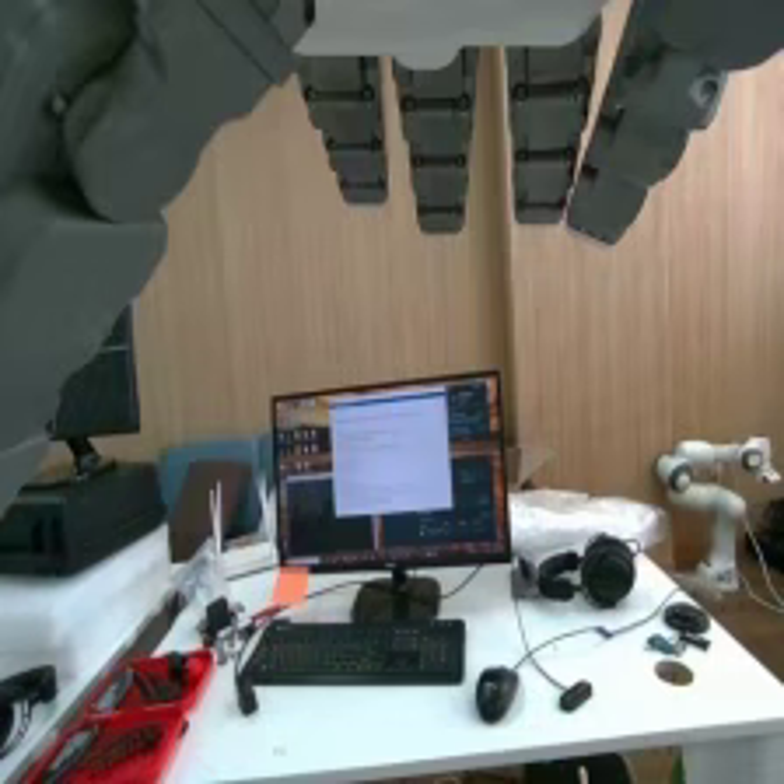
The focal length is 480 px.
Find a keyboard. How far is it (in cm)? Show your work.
Location: (400, 652)
Edges: (253, 652), (463, 652)
Size in pixels = 463 - 253 = 210 px
True size ≈ 43.3 cm
Depth = focal length * true size / size in pixels = 480 * 43.3 / 210 = 99.0 cm
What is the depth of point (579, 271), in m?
2.437
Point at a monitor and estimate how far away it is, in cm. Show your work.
Location: (411, 474)
Edges: (279, 504), (506, 490)
Size in pixels = sqrt((506 - 279)^2 + (504 - 490)^2) = 227 px
True size ≈ 52.4 cm
Depth = focal length * true size / size in pixels = 480 * 52.4 / 227 = 110.8 cm
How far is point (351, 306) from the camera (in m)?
2.641
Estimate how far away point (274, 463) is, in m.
1.142
